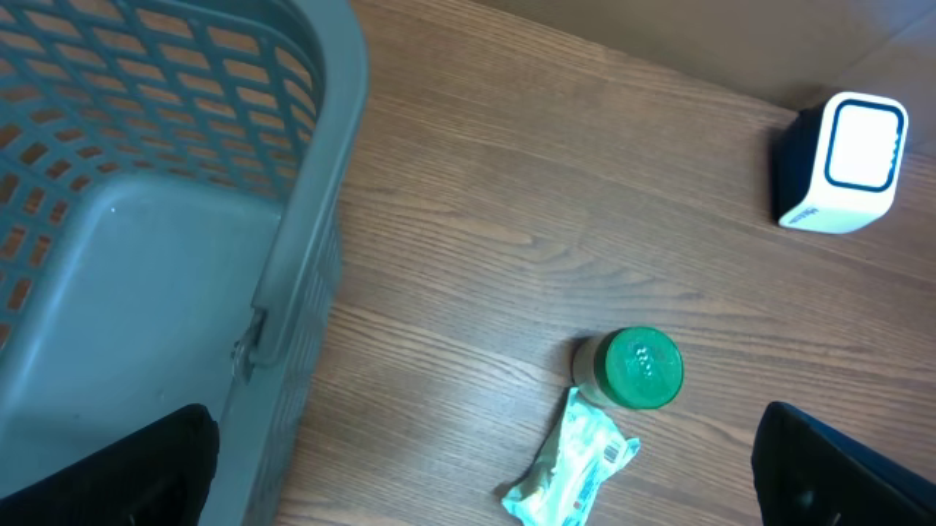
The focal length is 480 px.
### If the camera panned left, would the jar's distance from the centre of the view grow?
yes

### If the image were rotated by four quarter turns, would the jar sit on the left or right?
right

